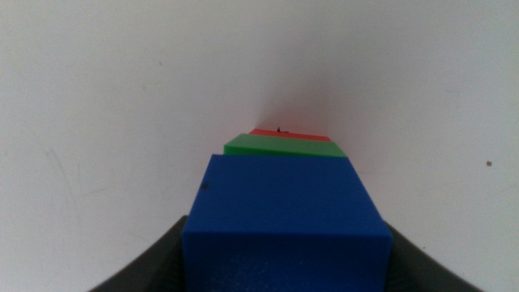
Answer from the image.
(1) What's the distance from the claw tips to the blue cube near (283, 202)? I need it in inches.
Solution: 0.5
